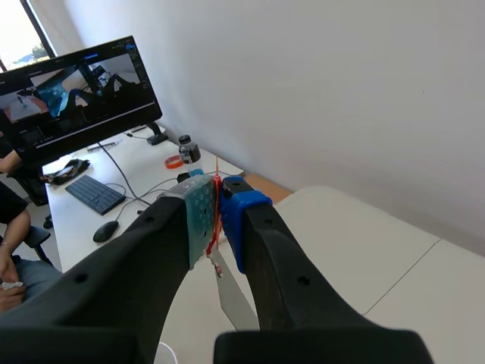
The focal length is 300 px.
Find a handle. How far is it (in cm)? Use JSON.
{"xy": [217, 198], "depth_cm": 12.8}
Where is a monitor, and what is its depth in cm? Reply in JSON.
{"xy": [79, 79], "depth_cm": 119.0}
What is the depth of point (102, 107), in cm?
126.4
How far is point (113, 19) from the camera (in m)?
1.64
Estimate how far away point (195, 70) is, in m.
1.15
